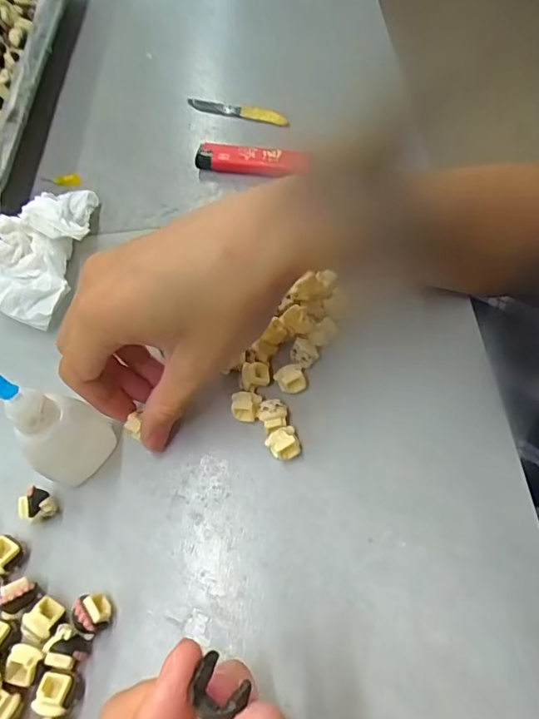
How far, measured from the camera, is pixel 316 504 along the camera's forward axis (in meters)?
0.242

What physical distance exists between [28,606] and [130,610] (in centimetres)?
4.3

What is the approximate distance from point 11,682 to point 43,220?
228mm

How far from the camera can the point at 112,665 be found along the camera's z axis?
215mm

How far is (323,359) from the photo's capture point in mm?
274

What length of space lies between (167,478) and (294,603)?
0.082 m

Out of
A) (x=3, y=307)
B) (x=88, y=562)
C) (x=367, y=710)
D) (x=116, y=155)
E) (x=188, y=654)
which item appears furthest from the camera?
(x=116, y=155)

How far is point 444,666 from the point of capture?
20.6 centimetres

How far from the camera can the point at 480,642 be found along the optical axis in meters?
0.208

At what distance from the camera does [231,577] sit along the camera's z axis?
22.9 cm

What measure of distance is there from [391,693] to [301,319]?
0.544 feet

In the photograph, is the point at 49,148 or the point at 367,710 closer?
the point at 367,710

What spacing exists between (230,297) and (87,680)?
0.169m

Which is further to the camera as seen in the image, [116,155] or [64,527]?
[116,155]

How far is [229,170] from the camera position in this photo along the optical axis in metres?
0.348

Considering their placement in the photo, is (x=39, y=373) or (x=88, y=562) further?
(x=39, y=373)

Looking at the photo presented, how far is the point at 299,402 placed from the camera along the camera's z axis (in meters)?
0.266

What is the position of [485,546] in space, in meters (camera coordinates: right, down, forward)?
(0.094, 0.081, 0.224)

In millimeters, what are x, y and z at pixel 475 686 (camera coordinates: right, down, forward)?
(81, 128, 202)

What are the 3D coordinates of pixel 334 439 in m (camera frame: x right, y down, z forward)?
(0.033, 0.040, 0.258)

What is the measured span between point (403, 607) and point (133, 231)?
26.7 cm

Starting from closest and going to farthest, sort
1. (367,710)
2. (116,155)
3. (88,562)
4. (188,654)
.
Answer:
(188,654) → (367,710) → (88,562) → (116,155)

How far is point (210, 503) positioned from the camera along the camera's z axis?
9.65 inches
